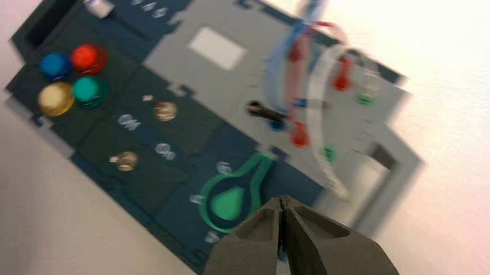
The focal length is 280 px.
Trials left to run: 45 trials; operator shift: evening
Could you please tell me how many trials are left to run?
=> 45 trials
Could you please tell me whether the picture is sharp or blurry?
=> Rather blurry
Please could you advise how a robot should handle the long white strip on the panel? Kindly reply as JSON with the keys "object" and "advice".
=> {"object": "long white strip", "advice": "Grip it gently and avoid pulling hard, as it may be attached to the panel."}
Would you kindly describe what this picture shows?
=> A dark gripper is held over a flat panel fitted with various coloured parts and strips, lying on a pale surface.
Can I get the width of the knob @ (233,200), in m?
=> Looks like 0.023 m.
